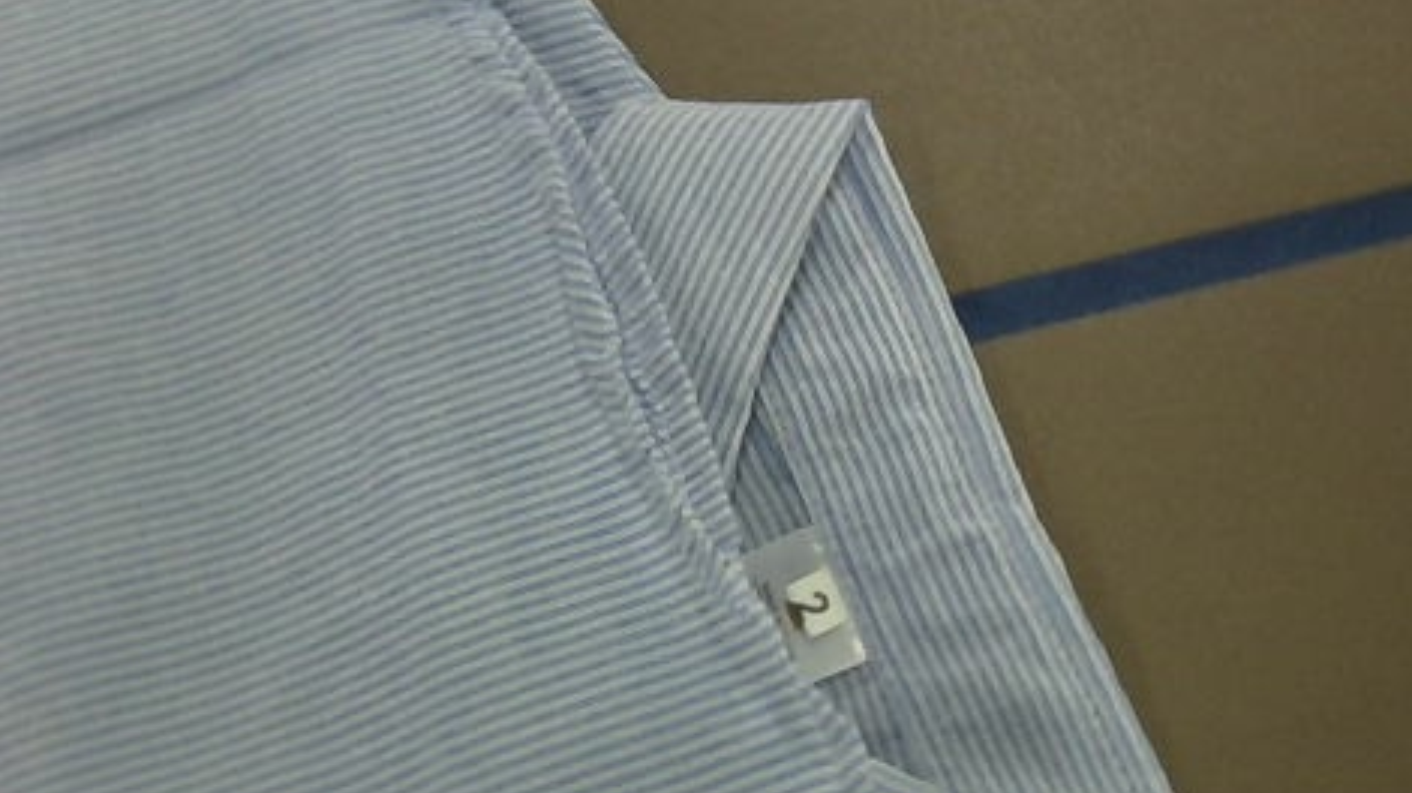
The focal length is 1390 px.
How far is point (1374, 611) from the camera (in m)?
0.23
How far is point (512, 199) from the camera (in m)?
0.24
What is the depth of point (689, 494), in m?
0.23
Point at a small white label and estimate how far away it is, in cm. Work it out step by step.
Position in the image: (791, 572)
Edges: (778, 543), (841, 669)
Size in the image = sqrt((841 - 778)^2 + (669 - 543)^2) = 141 px
Physical size ≈ 2.3 cm
Distance = focal length * physical size / size in the image = 1390 * 2.3 / 141 = 22.7 cm
